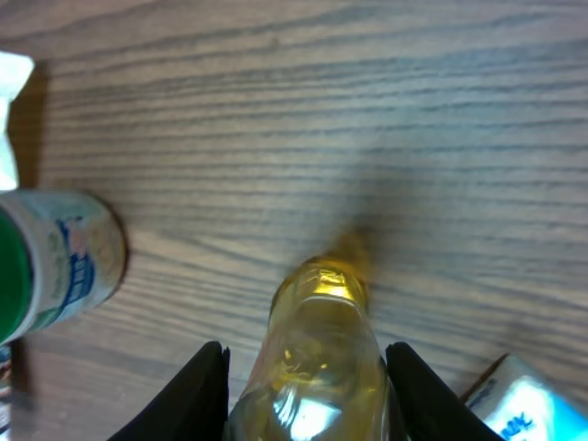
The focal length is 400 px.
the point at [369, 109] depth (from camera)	19 cm.
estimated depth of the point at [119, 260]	22 cm.
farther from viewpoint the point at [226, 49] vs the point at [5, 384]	The point at [5, 384].
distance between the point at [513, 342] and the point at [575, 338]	3 cm.
